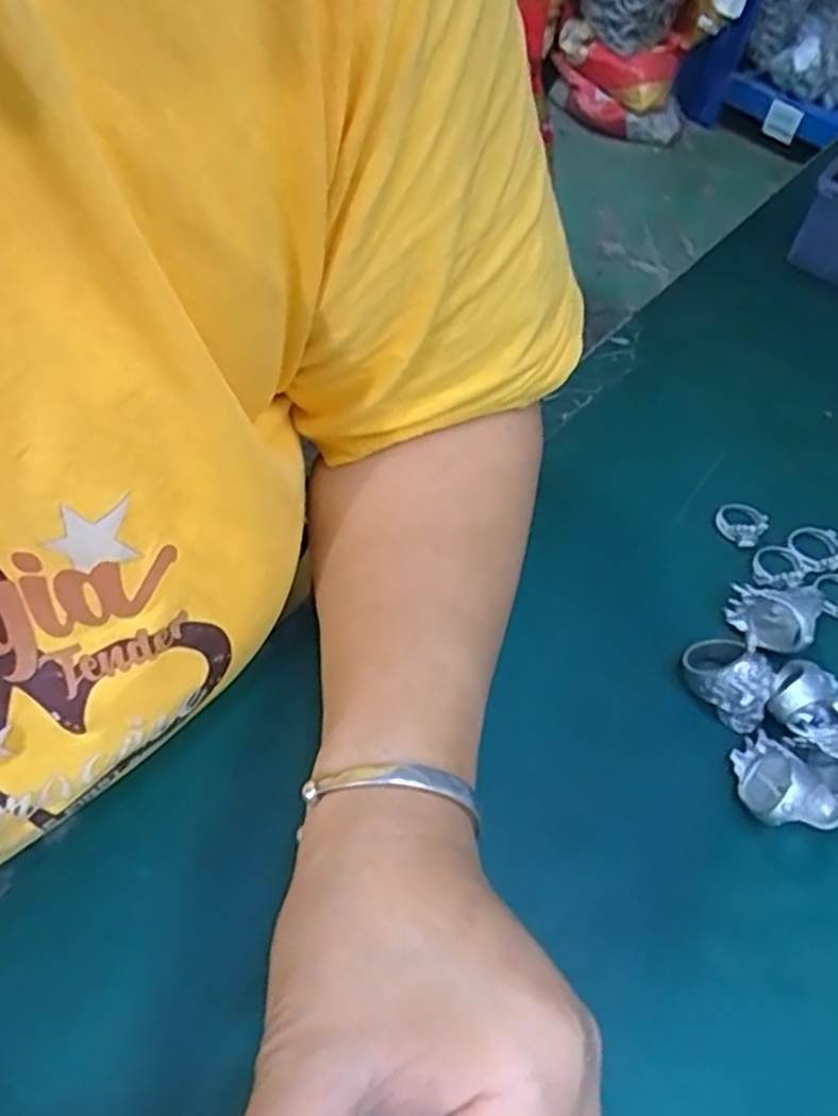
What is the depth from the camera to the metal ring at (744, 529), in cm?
34.7
